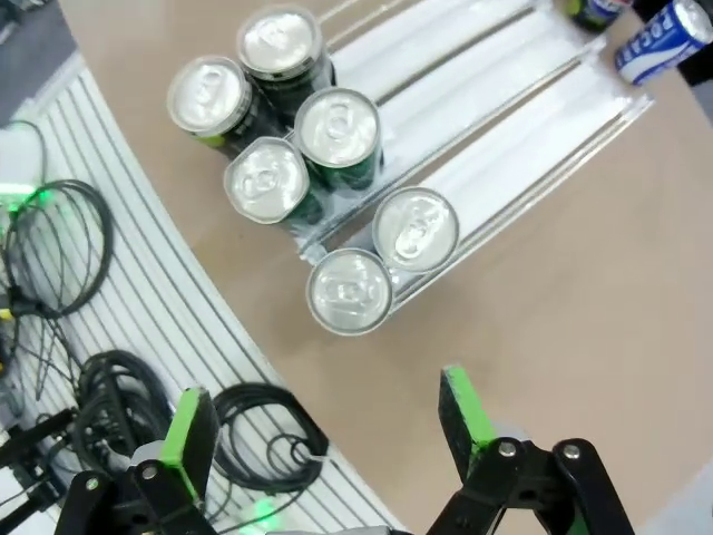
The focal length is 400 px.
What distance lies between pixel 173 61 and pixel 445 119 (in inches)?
11.86

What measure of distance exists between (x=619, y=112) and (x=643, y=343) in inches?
10.03

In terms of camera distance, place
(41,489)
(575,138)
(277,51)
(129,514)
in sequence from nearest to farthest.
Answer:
(129,514) < (277,51) < (575,138) < (41,489)

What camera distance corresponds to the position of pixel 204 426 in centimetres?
11.7

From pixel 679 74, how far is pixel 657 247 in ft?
0.771

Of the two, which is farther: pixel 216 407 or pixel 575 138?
pixel 216 407

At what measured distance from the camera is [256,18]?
0.224 m

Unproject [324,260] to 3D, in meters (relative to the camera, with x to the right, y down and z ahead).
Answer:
(-0.019, -0.009, 0.235)

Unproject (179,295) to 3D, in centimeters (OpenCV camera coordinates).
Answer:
(-25.1, 2.8, 53.9)

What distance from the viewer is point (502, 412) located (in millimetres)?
378

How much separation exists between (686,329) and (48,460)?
1021 mm

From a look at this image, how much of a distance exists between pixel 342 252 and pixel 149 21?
15.84 inches

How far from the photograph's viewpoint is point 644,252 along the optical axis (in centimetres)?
35.9

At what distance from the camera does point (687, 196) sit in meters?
0.352

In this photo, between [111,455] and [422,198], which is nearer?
[422,198]

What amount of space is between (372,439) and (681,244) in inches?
16.10

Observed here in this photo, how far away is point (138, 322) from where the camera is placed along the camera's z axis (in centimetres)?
54.6

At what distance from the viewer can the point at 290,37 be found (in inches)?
8.71

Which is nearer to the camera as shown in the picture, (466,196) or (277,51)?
(277,51)

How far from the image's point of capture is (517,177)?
0.356 m

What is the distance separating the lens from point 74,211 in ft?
1.755

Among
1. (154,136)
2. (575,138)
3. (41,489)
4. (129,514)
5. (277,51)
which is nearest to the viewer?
(129,514)

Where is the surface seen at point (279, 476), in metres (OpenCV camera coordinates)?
(-0.115, 0.296, 0.544)
